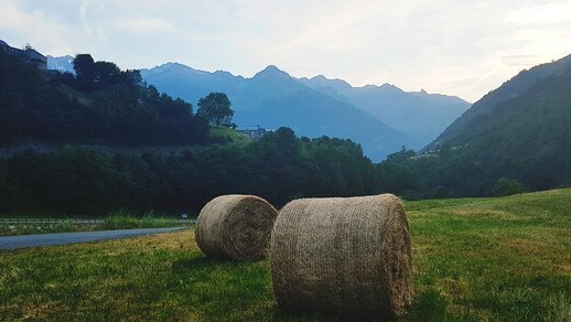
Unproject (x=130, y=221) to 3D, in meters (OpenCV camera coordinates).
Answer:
(-17.14, 6.66, 56.01)

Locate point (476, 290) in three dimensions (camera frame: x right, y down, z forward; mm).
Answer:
(4323, 2930, 11366)

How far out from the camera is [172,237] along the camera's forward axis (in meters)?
29.2

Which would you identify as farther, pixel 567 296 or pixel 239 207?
pixel 239 207

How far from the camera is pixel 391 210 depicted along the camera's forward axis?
405 inches

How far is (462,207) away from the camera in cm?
4353

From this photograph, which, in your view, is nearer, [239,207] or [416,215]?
[239,207]

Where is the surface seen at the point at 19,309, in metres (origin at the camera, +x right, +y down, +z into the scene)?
(-5.87, 3.27, 11.18)

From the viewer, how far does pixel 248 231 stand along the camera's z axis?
709 inches

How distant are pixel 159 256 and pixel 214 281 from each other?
633 cm

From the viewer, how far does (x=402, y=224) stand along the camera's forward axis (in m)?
10.9

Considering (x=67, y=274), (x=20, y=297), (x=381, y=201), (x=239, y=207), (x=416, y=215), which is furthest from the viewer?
(x=416, y=215)

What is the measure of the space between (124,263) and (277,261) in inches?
349

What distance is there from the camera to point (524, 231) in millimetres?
24390

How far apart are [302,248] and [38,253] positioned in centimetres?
1691

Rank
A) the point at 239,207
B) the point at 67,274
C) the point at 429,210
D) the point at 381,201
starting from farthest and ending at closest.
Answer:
the point at 429,210
the point at 239,207
the point at 67,274
the point at 381,201

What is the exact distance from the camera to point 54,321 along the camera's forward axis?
33.1 feet

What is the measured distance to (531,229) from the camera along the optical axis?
25.1m

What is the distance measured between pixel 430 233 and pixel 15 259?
17.9 meters

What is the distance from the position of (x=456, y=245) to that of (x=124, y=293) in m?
12.5

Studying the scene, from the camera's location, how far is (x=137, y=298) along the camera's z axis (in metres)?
11.7

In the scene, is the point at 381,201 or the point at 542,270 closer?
the point at 381,201

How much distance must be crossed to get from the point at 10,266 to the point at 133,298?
800 cm
